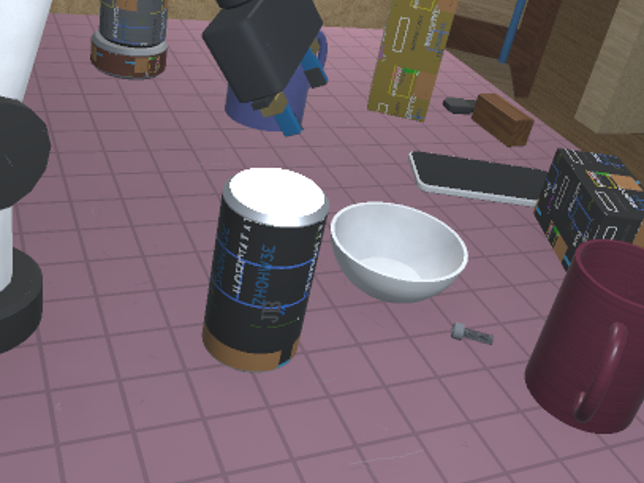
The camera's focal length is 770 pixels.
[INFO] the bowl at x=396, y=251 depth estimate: 65.0 centimeters
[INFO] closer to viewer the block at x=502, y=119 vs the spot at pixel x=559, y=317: The spot at pixel x=559, y=317
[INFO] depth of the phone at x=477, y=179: 79.6 centimeters
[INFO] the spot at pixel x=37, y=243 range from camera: 58.3 centimeters
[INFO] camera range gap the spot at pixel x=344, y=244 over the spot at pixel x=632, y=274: 8.5 centimeters
